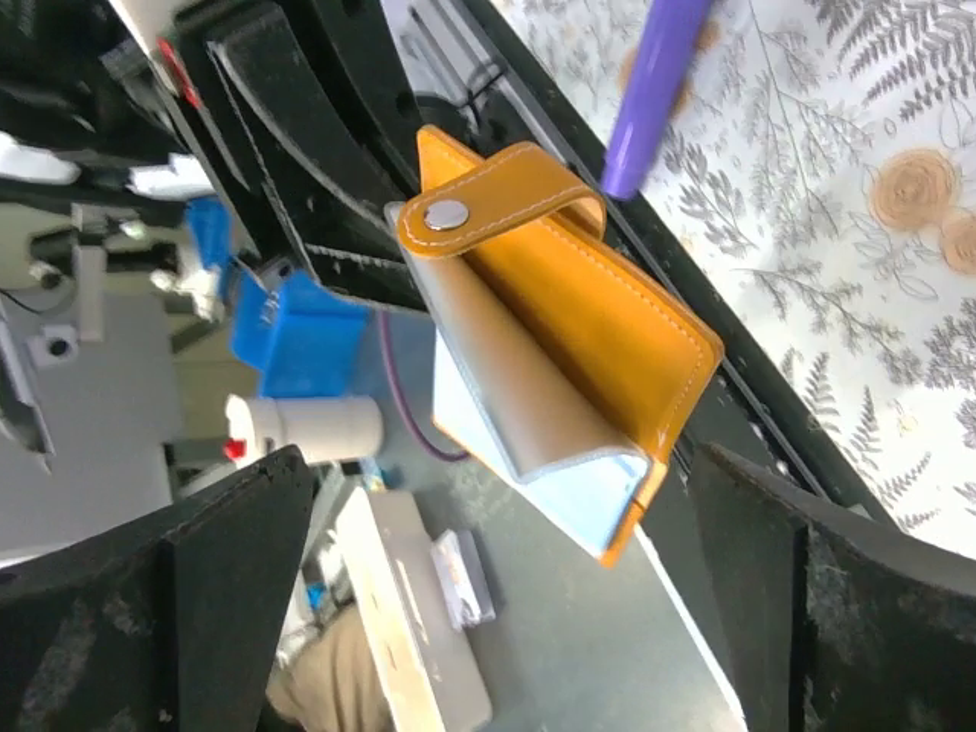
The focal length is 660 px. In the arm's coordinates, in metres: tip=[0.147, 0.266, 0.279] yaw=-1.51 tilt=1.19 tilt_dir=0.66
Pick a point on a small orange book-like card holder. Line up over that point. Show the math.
Small orange book-like card holder: at (575, 354)
Where the gripper would land: (648, 440)
Offset right in the image ≈ -0.014 m
Offset up in the image ≈ 0.024 m
Image right, in the arm's axes = (cos(yaw), sin(yaw)) = (cos(-1.51), sin(-1.51)) = (0.061, -0.998)
Image up, in the arm's axes = (-sin(yaw), cos(yaw)) = (0.998, 0.061)
Move = offset right × image right + offset up × image up = -0.014 × (0.061, -0.998) + 0.024 × (0.998, 0.061) = (0.023, 0.015) m
New position = tip + move = (0.147, 0.266) + (0.023, 0.015) = (0.170, 0.281) m
Distance to move = √(0.023² + 0.015²) = 0.027 m
Lined up before moving (within 0.02 m)? 0.027 ≥ 0.02, so no
